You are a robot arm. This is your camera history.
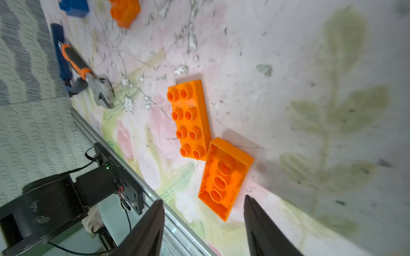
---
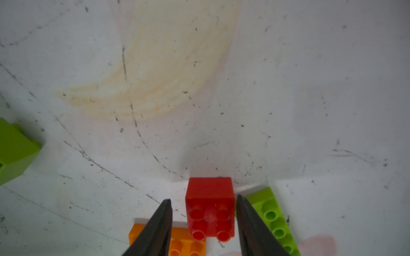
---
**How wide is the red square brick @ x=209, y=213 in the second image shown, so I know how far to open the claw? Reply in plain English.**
Just about 1.2 inches.

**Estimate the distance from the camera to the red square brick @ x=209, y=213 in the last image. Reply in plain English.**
3.5 inches or so.

